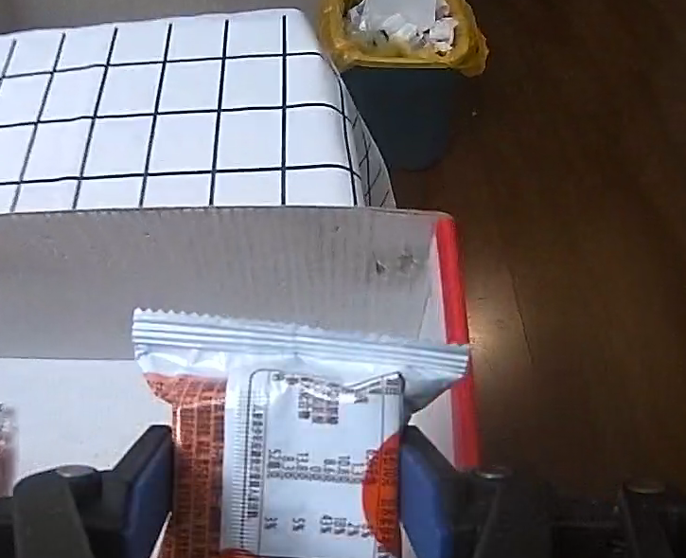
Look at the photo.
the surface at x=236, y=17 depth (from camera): 18 in.
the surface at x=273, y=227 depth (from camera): 10 in.
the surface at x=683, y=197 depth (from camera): 53 in.
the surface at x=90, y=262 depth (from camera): 10 in.
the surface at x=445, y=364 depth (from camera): 6 in.
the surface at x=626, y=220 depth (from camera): 52 in.
